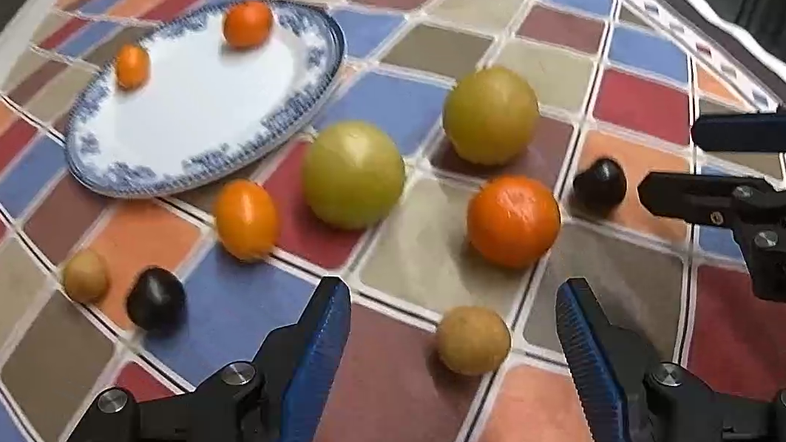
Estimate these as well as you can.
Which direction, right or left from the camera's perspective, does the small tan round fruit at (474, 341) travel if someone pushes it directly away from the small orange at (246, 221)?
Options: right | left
right
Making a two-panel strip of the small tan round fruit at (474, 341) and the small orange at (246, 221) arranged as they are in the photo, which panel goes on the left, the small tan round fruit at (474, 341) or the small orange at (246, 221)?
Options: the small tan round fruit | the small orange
the small orange
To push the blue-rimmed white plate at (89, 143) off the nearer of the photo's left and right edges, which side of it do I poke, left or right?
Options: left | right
right
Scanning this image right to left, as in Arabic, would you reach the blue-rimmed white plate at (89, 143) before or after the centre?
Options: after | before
after
